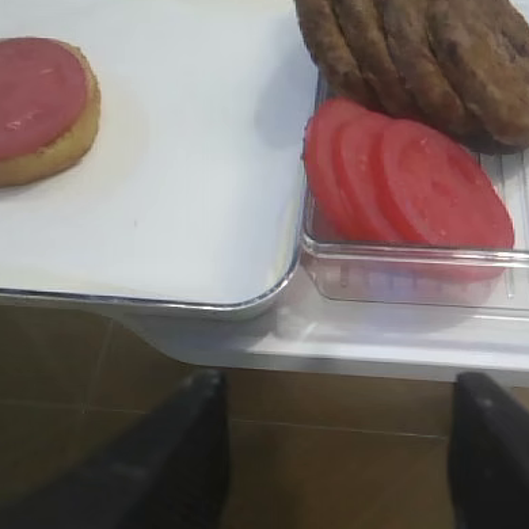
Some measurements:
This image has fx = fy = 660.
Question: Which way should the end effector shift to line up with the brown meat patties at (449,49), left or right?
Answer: Right.

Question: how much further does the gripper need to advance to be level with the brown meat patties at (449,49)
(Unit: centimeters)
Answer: 21.4 centimeters.

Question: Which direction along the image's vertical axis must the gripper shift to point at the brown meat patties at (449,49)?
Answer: Up.

